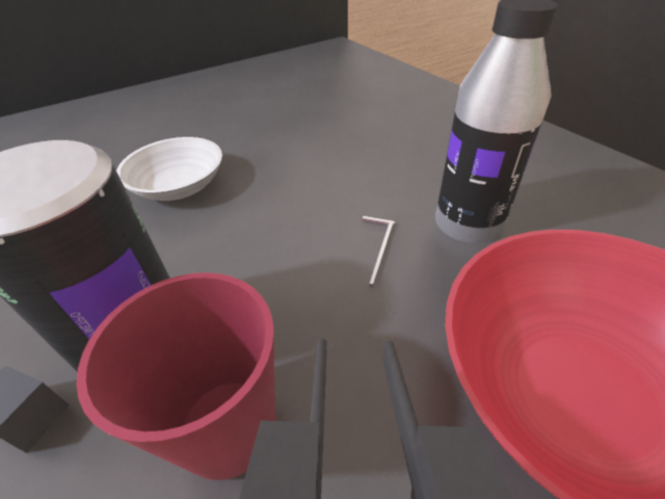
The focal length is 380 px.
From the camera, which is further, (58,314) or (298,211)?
(298,211)

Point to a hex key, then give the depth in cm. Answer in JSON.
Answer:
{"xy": [382, 247], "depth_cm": 28.6}

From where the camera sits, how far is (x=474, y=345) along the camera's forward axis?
20.6cm

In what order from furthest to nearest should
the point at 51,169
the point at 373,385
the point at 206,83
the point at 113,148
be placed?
the point at 206,83 > the point at 113,148 > the point at 373,385 > the point at 51,169

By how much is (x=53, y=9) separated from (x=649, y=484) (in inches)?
26.72

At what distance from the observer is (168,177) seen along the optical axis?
367mm

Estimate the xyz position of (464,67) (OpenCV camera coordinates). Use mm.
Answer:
(786, -1081, 2279)

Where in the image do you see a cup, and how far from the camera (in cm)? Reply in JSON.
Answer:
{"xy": [184, 372], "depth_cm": 19.4}

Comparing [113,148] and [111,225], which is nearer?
[111,225]

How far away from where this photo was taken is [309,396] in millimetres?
210

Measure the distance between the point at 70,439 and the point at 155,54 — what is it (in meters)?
0.520

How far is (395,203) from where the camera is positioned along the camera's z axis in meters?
0.330

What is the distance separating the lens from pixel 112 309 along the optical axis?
0.177 meters

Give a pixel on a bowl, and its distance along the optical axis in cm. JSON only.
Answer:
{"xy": [567, 358], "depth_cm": 21.6}

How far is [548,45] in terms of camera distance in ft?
3.581

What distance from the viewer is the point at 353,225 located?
0.312 meters

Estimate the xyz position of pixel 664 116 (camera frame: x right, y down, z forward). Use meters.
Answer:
(0.803, -0.320, 0.929)

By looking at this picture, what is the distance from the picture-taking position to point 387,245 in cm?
29.0

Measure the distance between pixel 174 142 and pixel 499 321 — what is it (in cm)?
32.9

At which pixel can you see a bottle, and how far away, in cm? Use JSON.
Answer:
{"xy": [497, 123], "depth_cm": 22.6}

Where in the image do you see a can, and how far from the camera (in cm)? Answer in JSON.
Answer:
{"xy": [70, 241], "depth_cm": 14.9}

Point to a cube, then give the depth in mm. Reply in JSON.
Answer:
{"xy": [26, 409], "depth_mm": 189}

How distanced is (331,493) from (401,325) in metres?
0.100
